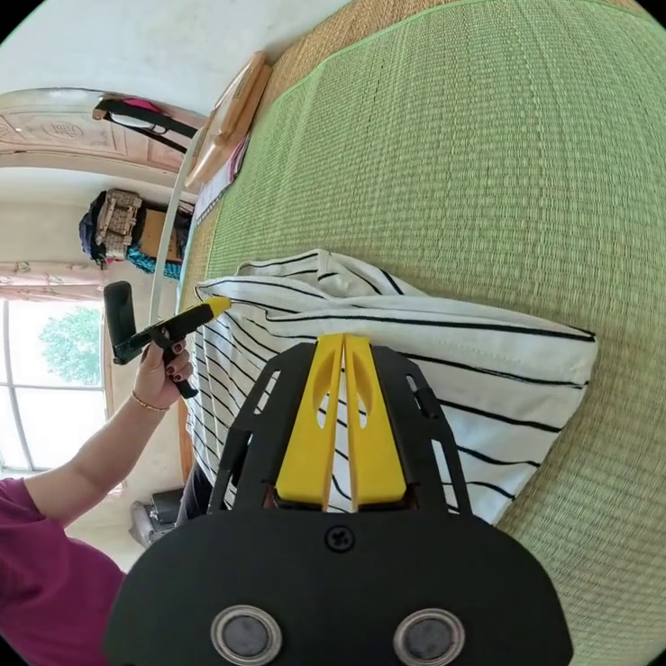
[INFO] point <540, 353> compared to point <257, 150>, nearer: point <540, 353>
[INFO] depth at point <427, 261> (cm): 19.0
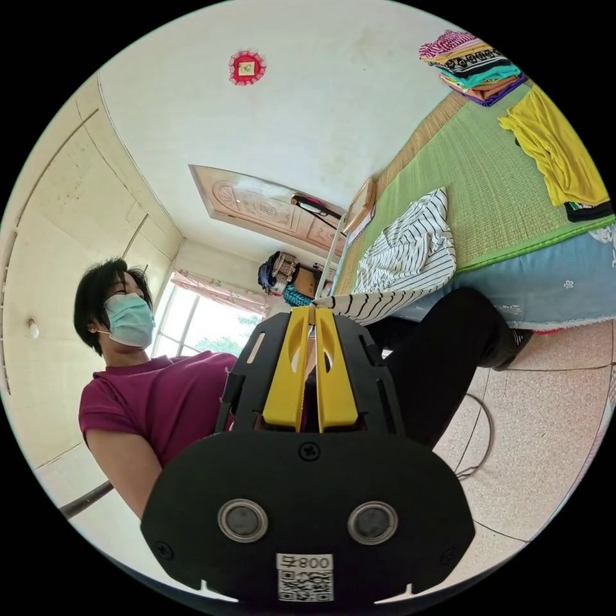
[INFO] point <253, 163> compared to point <275, 221>, nearer: point <253, 163>
[INFO] depth at point <176, 287> (cm): 355.8
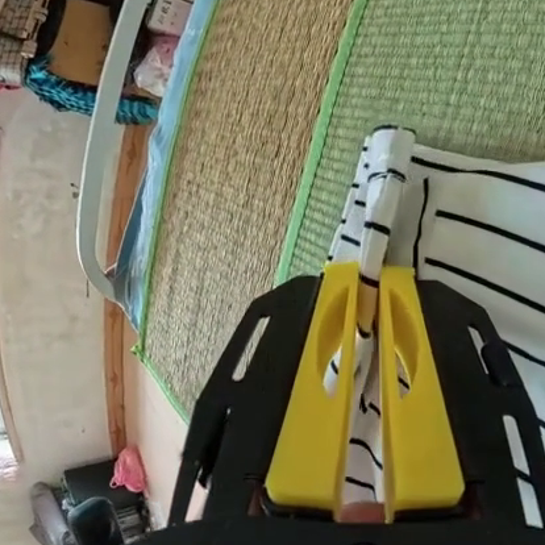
[INFO] point <90, 432> compared to point <209, 15>, nearer: point <209, 15>
[INFO] depth at point <419, 125> (cm): 24.5
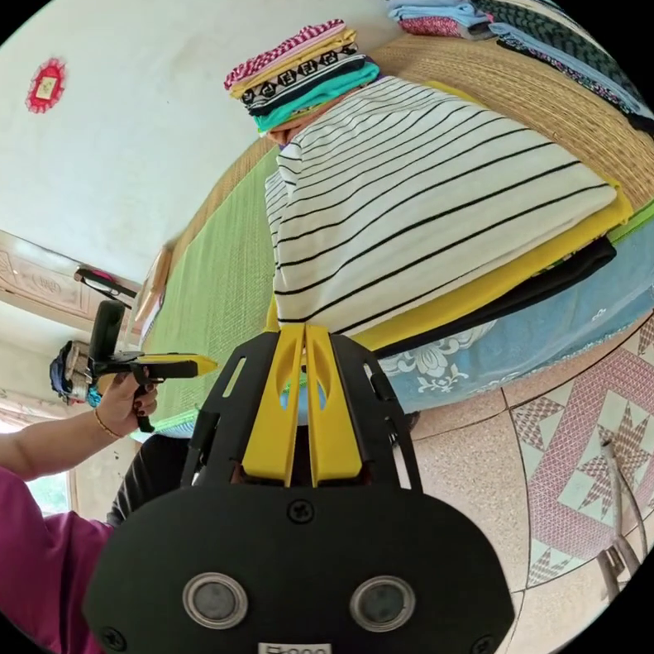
[INFO] point <214, 156> compared to point <134, 301>, nearer: point <214, 156>
[INFO] depth at point <119, 208> (cm): 90.2
